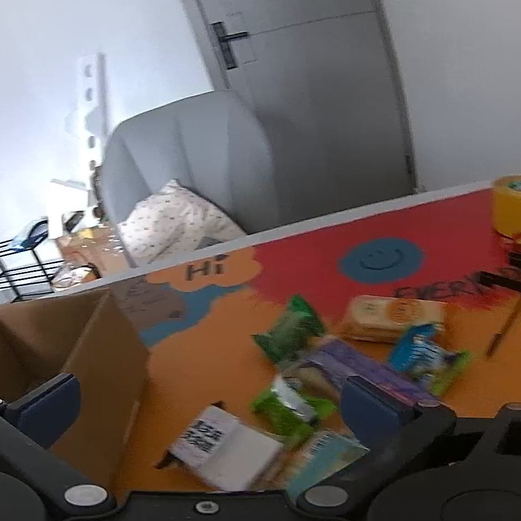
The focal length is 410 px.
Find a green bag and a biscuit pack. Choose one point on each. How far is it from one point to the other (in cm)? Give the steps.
Green bag: at (292, 329), depth ≈ 33.1 cm
Biscuit pack: at (393, 315), depth ≈ 30.9 cm
Offset across the image ≈ 8.3 cm
Depth offset = 33.1 − 30.9 = 2.2 cm
Distance = √(offset across the image² + depth offset²) = √(8.3² + 2.2²) = 8.6 cm
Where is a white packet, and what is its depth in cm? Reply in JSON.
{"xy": [229, 447], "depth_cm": 26.1}
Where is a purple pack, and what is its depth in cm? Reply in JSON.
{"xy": [355, 365], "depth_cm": 27.9}
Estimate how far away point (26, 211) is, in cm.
216.1
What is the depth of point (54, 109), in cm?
184.8
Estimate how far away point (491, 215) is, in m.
0.416
